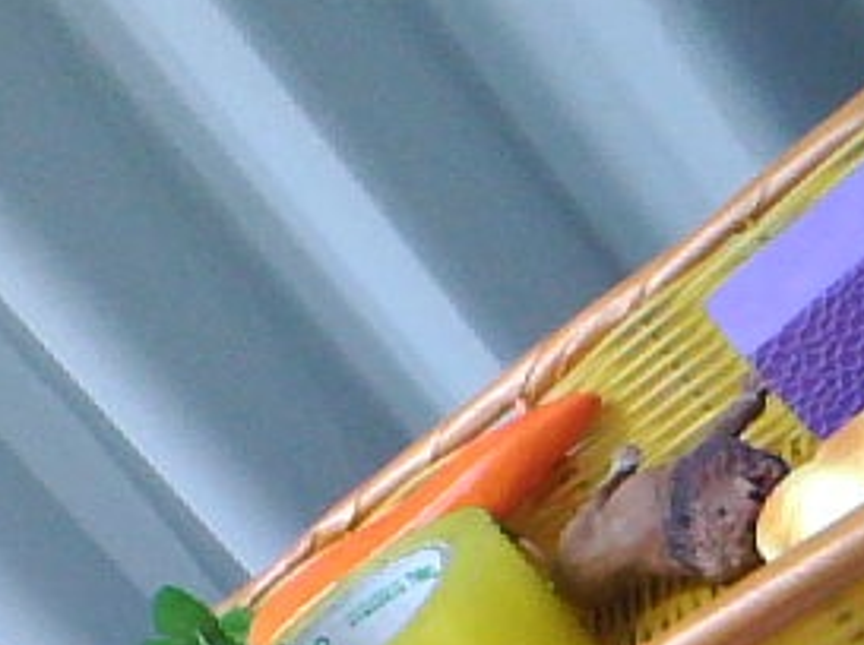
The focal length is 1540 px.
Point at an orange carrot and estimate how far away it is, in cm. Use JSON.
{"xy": [501, 469], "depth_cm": 48.9}
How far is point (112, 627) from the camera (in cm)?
77.5
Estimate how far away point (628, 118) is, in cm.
65.1
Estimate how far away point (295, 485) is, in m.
0.73
